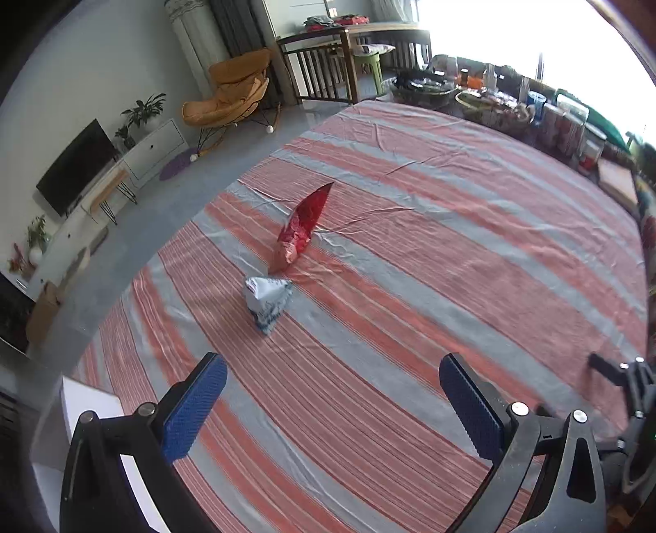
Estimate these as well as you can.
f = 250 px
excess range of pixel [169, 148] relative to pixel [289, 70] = 0.25 meters
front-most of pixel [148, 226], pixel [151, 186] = pixel [148, 226]
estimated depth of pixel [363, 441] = 0.18 meters
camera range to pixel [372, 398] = 0.19 meters
